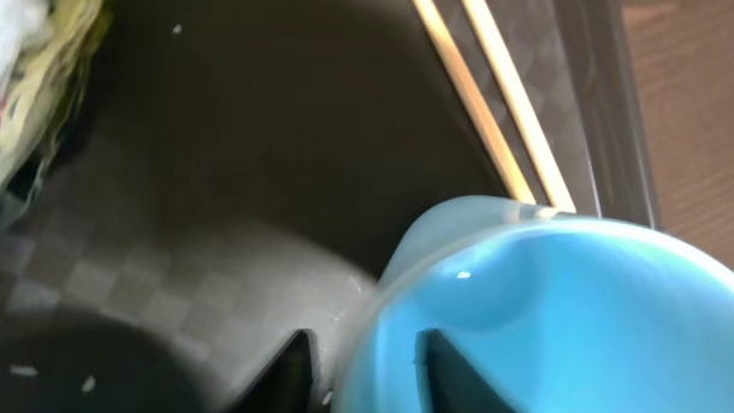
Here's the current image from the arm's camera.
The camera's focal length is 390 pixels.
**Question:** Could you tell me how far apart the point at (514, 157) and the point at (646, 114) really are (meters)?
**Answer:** 0.072 m

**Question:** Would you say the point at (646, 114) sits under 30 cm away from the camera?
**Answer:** yes

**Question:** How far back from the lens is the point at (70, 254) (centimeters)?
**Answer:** 12.3 cm

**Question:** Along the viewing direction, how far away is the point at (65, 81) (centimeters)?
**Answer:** 9.6 cm

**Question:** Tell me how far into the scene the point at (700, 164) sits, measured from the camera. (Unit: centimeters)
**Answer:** 18.0 cm

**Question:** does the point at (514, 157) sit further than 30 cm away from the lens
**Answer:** no

